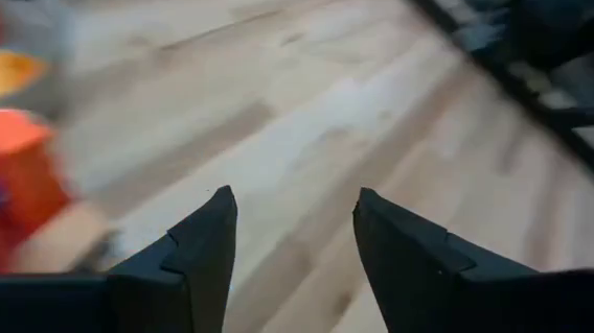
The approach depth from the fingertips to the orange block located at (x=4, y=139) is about 5 centimetres.
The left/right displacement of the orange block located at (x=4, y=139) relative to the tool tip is 13 centimetres left.
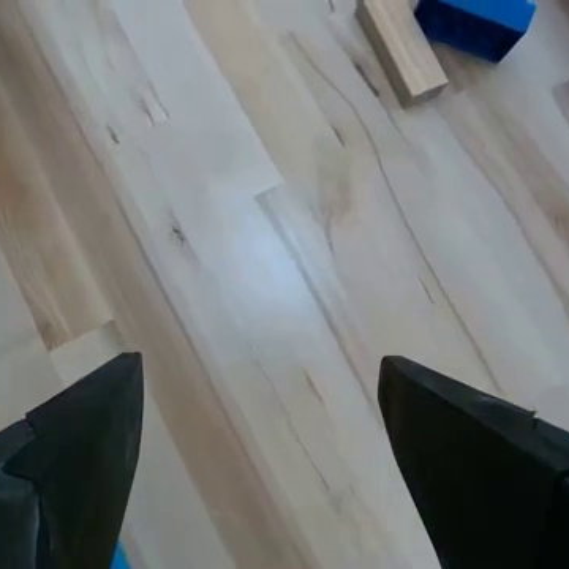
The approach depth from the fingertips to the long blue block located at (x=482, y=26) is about 24 centimetres.
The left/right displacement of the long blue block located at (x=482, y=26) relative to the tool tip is 15 centimetres right.
